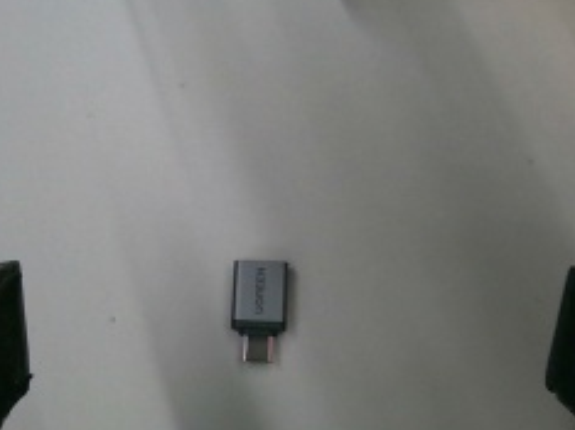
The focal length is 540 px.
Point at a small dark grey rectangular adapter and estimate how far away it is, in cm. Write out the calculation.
Location: (261, 276)
Edge pixels: (256, 362), (262, 262)
Size in the image = √((262 − 256)² + (362 − 262)²) = 100 px
True size ≈ 2.7 cm
Distance = focal length × true size ÷ size in the image = 540 × 2.7 ÷ 100 = 14.6 cm
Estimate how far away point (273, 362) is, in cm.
14.2
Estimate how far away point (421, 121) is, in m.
0.158
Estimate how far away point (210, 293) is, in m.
0.148
